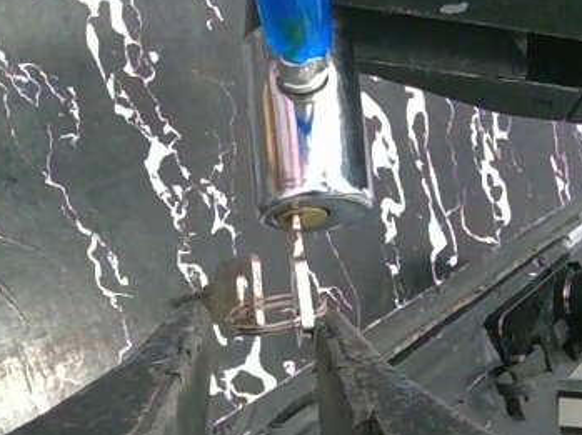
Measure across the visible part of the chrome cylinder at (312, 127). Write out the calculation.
Actual span ≈ 2.2 cm
Edge pixels: (253, 132), (363, 124)
Span in the image = √((363 - 253)² + (132 - 124)²) = 110 px
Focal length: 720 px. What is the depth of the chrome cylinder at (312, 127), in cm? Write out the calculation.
Depth = focal length × actual span / span in the image = 720 × 2.2 / 110 = 14.4 cm
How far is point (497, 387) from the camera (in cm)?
43.5
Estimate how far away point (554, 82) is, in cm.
16.9
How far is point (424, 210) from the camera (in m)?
0.40
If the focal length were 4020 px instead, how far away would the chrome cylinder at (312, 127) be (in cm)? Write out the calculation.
Depth = focal length × actual span / span in the image = 4020 × 2.2 / 110 = 80.4 cm
